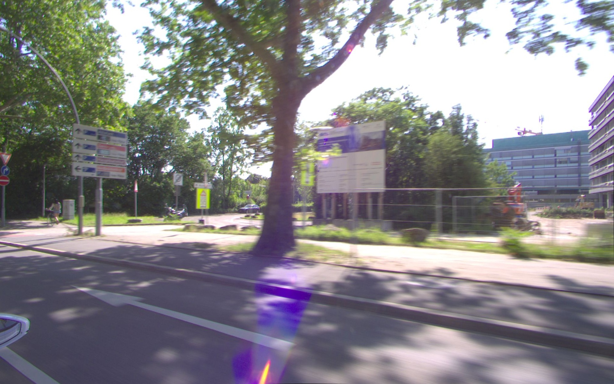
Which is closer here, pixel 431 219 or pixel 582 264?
pixel 582 264

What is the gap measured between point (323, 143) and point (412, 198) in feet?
23.3

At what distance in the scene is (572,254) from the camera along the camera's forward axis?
26.6ft

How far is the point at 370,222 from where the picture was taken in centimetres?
1904

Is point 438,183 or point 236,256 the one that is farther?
point 438,183

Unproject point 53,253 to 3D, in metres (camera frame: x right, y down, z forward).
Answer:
(-8.01, 1.70, 9.91)

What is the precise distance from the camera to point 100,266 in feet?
26.2

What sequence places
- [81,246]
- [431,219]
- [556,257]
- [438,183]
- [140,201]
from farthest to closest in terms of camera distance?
[140,201] → [438,183] → [431,219] → [81,246] → [556,257]

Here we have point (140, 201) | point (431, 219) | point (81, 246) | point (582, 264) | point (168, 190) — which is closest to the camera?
point (582, 264)

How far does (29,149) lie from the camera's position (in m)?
26.5

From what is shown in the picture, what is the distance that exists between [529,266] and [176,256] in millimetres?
8763

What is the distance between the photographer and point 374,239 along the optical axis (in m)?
10.8

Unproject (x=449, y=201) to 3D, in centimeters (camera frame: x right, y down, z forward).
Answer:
(924, 24, 2037)

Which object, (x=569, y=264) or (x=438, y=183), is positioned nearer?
(x=569, y=264)

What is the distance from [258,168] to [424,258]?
6294 mm

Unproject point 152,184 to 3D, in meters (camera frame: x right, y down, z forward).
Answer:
(-17.23, -1.43, 34.85)

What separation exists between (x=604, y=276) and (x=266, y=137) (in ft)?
29.8

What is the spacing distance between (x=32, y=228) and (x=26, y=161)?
1311 cm

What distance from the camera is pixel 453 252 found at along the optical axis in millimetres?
9079

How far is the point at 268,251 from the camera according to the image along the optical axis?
8454 mm

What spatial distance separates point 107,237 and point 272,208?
8506 millimetres

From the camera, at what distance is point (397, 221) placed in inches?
789

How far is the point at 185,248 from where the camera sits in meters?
9.90
